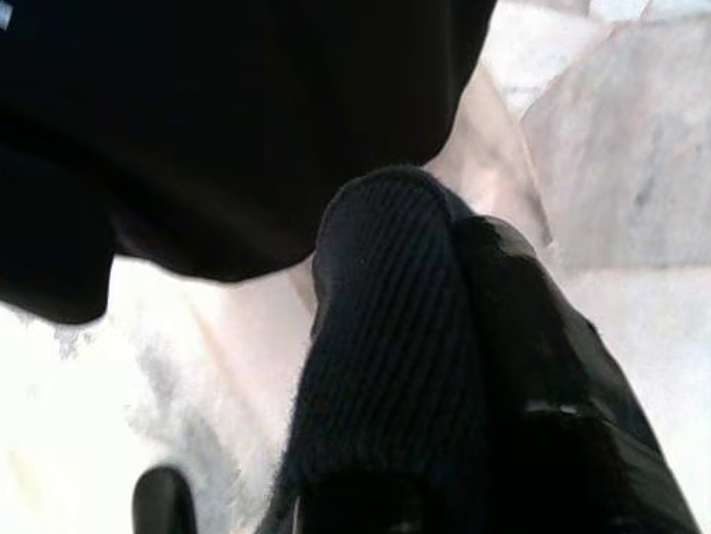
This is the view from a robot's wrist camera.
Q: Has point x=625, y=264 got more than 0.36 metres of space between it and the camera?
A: Yes.
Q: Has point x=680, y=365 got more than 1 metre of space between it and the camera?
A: No.
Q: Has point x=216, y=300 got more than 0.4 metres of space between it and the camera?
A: Yes.
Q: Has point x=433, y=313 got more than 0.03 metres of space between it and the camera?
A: Yes.
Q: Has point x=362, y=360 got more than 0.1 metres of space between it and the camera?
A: No.
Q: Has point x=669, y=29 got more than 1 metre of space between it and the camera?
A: No.
